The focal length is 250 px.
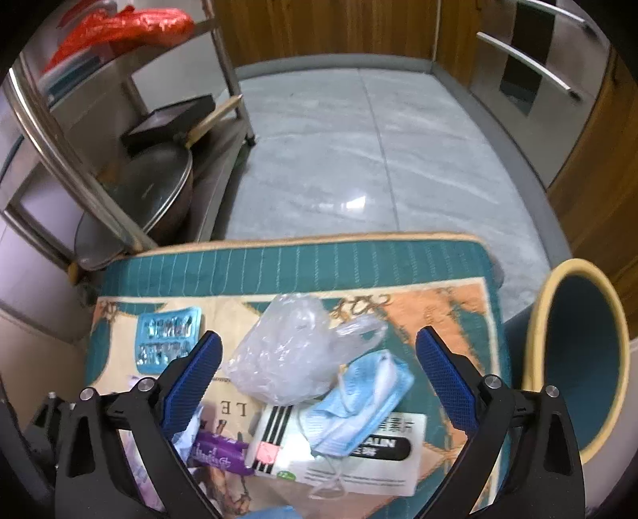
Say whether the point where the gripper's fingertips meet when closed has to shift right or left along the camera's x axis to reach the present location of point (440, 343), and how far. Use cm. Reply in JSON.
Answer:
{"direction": "right", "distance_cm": 4.8}

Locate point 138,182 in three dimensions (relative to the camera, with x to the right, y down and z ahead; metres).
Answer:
(-0.344, -0.154, 0.353)

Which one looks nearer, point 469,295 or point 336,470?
point 336,470

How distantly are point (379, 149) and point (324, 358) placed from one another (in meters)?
0.685

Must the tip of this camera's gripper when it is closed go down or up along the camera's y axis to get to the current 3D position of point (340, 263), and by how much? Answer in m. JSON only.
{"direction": "up", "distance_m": 0.037}

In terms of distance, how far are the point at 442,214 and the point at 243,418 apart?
22.76 inches

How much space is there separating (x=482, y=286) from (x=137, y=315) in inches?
15.22

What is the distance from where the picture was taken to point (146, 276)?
0.817ft

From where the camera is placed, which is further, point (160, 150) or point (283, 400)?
point (160, 150)

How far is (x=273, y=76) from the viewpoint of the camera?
1076 millimetres

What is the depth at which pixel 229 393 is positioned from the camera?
0.193m

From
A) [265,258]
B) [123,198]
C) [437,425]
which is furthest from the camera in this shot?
[123,198]

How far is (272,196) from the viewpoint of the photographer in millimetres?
610

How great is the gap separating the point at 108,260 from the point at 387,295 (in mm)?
405

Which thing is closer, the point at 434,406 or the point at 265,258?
the point at 434,406

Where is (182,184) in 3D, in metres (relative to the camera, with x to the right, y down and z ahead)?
(-0.233, -0.135, 0.355)

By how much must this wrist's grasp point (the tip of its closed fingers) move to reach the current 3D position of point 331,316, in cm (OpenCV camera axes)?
(1.0, 1.1, 8.8)

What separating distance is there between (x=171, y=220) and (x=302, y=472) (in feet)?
1.298

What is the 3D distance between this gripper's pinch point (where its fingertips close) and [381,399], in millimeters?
62

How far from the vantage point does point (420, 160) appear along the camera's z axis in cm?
63.8

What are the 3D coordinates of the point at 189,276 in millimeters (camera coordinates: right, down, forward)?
(-146, 15, 248)

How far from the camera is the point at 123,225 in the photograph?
0.232 m

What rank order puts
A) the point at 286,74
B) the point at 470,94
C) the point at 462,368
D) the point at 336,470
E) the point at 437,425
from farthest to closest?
the point at 286,74 → the point at 470,94 → the point at 437,425 → the point at 336,470 → the point at 462,368

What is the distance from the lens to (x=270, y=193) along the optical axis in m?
0.617

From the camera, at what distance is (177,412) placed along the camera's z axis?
0.201ft

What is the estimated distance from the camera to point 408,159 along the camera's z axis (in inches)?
25.22

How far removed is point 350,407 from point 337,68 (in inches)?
59.71
